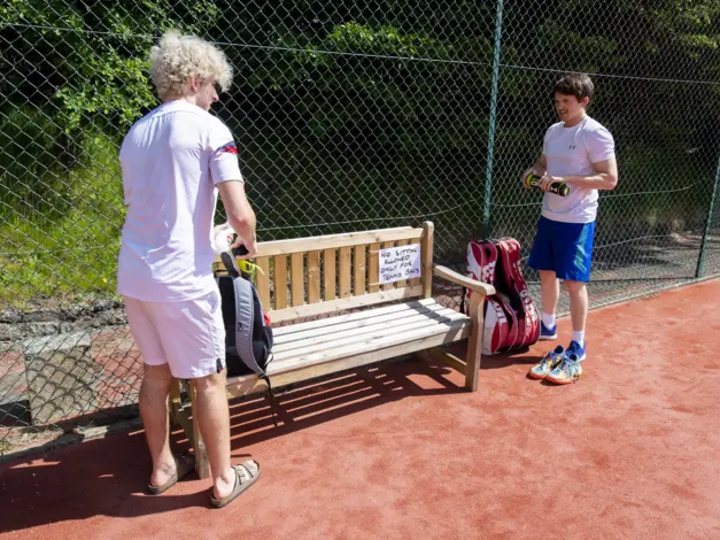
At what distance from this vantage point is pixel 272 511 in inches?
102

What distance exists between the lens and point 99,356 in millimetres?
4291

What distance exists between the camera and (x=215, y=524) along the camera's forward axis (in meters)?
2.51

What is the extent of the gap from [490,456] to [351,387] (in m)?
1.07

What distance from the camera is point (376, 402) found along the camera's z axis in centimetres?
363

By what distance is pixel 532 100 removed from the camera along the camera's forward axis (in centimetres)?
702

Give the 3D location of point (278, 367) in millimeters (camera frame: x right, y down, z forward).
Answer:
(-410, 488, 2957)

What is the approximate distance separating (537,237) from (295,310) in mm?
1828

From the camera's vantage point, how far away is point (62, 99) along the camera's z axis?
195 inches

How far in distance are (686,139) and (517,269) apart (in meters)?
6.65

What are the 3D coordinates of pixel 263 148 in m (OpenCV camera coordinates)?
(-1.13, -1.42, 6.91)

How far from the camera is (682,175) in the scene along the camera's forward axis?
371 inches

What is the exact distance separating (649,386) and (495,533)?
6.48ft

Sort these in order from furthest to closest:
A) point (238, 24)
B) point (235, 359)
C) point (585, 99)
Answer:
point (238, 24), point (585, 99), point (235, 359)

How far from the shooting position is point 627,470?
9.79 feet

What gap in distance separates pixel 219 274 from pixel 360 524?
1.35 meters

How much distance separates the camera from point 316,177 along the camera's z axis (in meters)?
6.95

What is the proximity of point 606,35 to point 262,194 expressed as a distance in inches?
180

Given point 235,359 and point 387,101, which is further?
point 387,101

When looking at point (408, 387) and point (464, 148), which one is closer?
point (408, 387)

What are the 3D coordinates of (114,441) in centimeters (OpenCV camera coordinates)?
(-131, 92, 315)

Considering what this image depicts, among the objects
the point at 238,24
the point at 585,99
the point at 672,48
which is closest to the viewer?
the point at 585,99

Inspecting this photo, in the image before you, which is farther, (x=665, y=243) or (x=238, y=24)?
(x=665, y=243)
